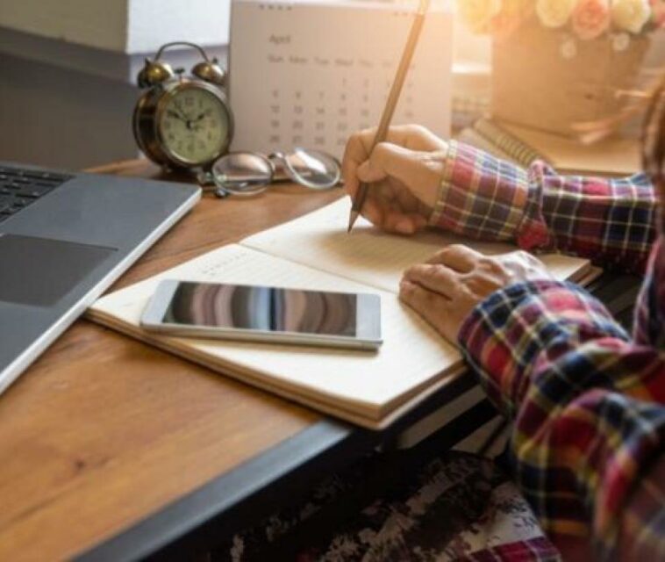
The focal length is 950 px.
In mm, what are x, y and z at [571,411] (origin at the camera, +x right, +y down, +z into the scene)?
(142, 78, 567)

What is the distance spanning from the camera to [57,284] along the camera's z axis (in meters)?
0.77

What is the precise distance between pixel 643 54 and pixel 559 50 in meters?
0.12

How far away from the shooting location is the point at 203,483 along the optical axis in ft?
1.82

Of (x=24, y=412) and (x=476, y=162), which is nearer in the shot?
(x=24, y=412)

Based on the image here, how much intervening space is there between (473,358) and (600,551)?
18 cm

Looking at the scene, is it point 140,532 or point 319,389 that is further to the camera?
point 319,389

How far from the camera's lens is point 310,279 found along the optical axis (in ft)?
2.72

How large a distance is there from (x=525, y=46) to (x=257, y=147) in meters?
0.40

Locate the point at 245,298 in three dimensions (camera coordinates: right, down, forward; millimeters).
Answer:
(-69, 14, 755)

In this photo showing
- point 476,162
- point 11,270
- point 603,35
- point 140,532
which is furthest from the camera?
point 603,35

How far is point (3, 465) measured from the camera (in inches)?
22.5

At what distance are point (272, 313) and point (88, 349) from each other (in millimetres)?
141

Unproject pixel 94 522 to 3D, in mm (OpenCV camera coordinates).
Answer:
(-131, 133, 522)

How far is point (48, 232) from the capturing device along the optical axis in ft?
2.88

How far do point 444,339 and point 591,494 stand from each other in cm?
20

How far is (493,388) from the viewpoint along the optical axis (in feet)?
2.22

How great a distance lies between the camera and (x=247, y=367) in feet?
2.18

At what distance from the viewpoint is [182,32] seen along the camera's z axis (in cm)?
131

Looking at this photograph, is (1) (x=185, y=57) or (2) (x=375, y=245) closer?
(2) (x=375, y=245)

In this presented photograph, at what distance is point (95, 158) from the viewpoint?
1402 mm

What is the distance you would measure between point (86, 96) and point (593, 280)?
0.82m

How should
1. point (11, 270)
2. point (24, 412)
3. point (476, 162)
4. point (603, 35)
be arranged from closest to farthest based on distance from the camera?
point (24, 412) < point (11, 270) < point (476, 162) < point (603, 35)
